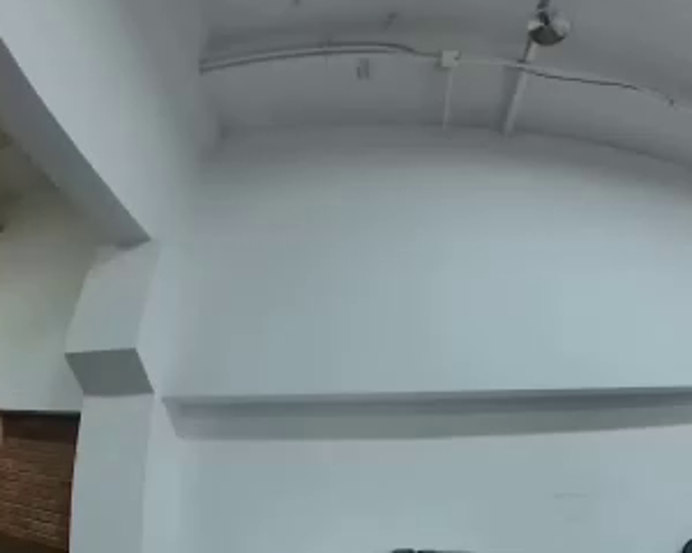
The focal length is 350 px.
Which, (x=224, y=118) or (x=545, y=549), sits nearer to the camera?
(x=545, y=549)

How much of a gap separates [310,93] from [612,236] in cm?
187.6

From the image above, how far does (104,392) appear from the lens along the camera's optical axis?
1.38 m

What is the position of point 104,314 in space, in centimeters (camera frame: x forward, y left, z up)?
(141.4, 104.0, -10.7)

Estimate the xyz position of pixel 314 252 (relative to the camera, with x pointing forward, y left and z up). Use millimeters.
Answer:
(1663, 143, 112)

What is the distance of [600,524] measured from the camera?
3.065 feet

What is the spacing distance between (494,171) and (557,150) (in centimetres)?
52.8

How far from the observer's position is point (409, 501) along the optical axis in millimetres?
1134

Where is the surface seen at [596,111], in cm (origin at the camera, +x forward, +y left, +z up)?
(186.4, -147.2, 114.0)

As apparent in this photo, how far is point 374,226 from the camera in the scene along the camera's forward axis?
171.1 centimetres

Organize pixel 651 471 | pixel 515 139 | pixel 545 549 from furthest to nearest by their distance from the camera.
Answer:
pixel 515 139
pixel 651 471
pixel 545 549

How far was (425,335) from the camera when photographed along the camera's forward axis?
53.47 inches

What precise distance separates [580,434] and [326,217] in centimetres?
156.7

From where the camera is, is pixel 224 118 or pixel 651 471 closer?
pixel 651 471

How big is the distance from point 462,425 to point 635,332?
933 millimetres

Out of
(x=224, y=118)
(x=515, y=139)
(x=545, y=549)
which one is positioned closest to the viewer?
(x=545, y=549)

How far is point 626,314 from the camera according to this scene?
1.31m

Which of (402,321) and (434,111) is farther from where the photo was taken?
(434,111)

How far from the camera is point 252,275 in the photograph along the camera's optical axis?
5.366ft

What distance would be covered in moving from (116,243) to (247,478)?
125.2 cm

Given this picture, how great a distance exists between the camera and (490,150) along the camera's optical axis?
6.516 feet

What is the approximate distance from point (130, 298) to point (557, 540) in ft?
6.74

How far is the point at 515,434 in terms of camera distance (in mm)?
1220
